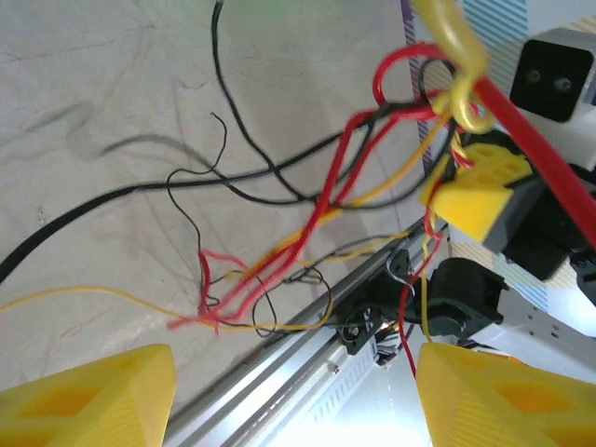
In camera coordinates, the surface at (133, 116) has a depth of 25.6 cm.
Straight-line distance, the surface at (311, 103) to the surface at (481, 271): 27.7 cm.
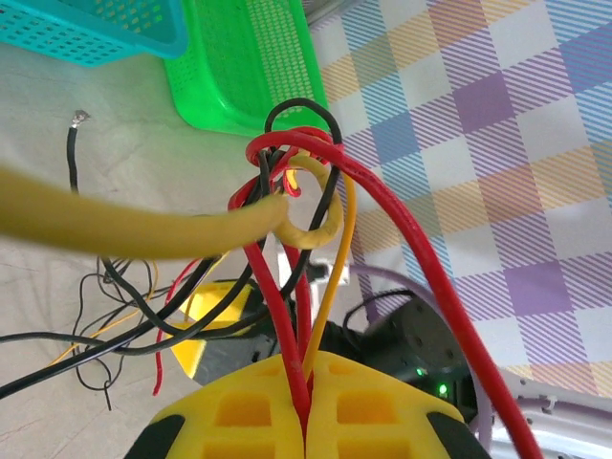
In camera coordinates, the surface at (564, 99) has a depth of 62.2 cm.
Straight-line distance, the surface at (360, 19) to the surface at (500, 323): 68.7 cm.
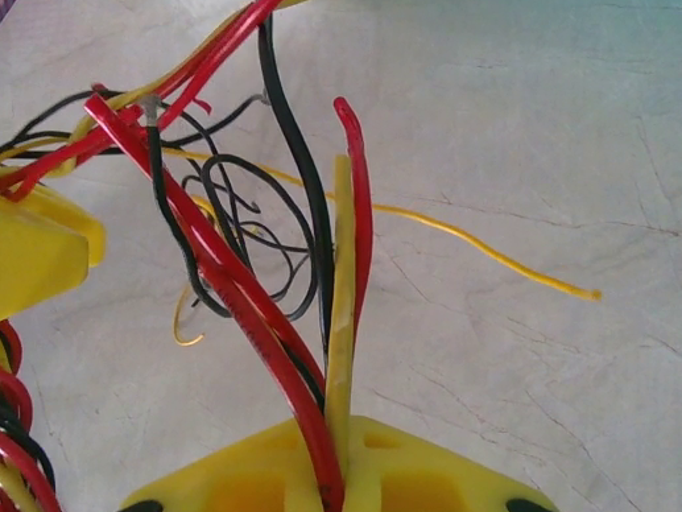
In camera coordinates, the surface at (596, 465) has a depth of 20.1 cm.
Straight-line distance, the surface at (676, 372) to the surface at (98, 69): 44.3 cm.
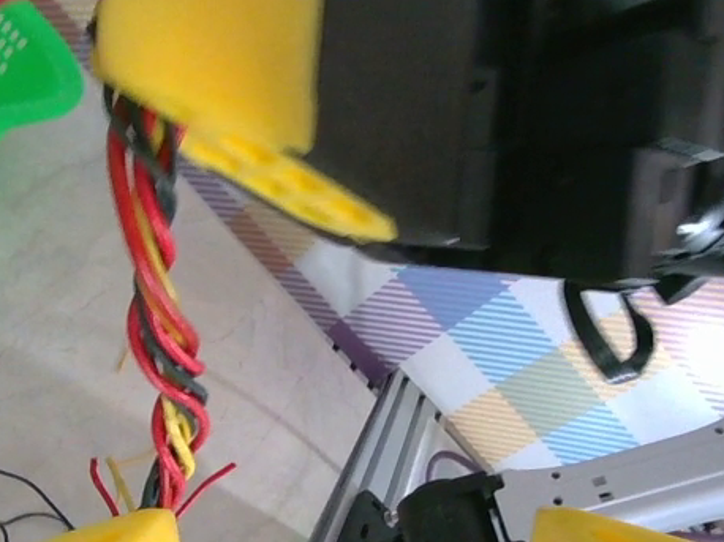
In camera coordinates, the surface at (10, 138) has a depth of 49.5 cm.
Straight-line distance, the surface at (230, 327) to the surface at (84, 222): 15.0 cm.
